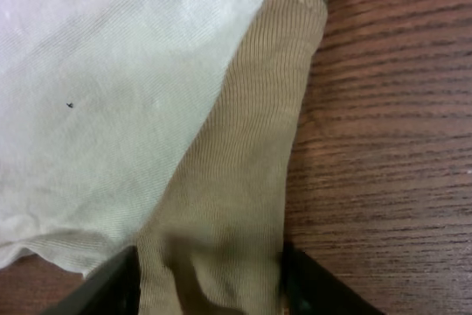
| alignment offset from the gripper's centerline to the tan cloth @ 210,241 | 0.003 metres left, 0.003 metres up |
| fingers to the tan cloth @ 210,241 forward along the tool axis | 0.006 metres |
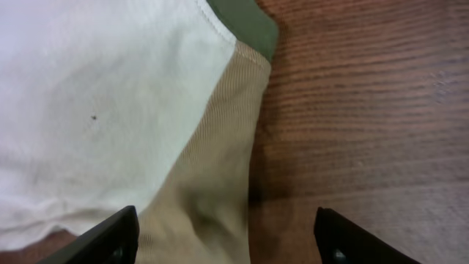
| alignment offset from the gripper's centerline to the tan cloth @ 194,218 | 0.019 metres left, 0.019 metres down |
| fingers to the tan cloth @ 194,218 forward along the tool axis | 0.018 metres |
